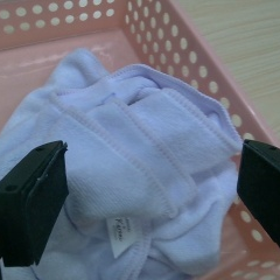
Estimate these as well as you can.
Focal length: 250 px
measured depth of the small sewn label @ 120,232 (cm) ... 15.0
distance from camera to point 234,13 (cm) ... 35.4
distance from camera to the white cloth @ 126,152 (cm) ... 13.6
